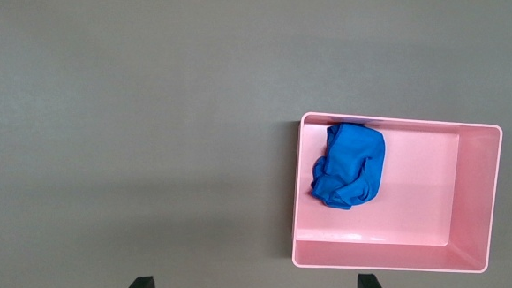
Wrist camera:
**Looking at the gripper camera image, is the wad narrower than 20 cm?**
yes

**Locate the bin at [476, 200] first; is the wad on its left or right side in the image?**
left

